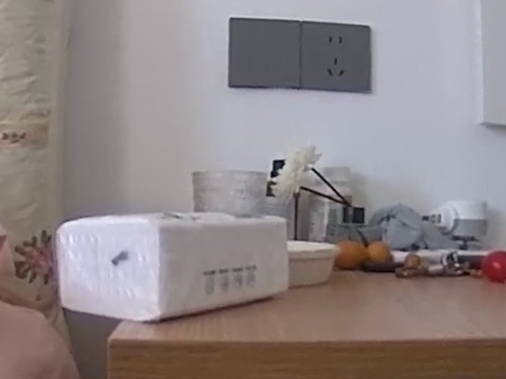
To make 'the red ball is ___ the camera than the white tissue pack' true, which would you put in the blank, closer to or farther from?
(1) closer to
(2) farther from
2
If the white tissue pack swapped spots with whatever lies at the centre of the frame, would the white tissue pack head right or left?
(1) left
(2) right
2
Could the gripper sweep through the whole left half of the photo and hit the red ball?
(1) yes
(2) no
2
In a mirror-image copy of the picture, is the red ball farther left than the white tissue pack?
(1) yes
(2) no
1
